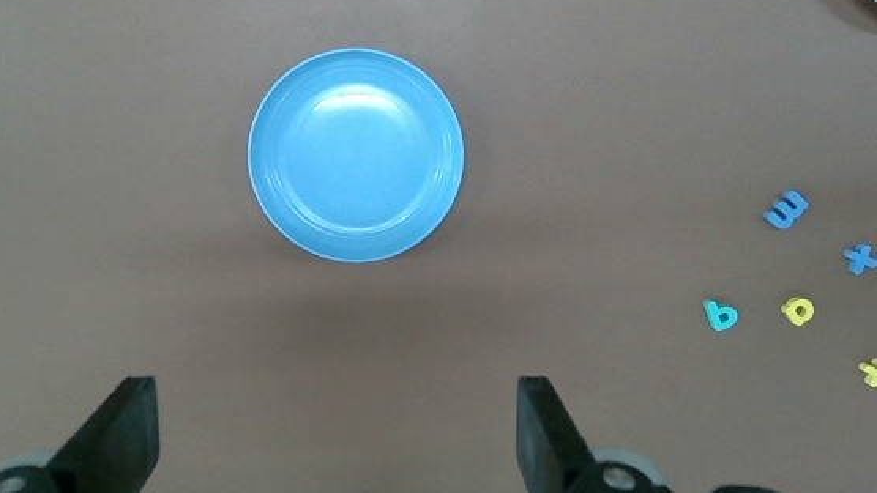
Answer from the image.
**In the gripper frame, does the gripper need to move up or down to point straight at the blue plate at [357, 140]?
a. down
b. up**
b

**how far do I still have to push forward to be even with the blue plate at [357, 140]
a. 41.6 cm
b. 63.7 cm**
a

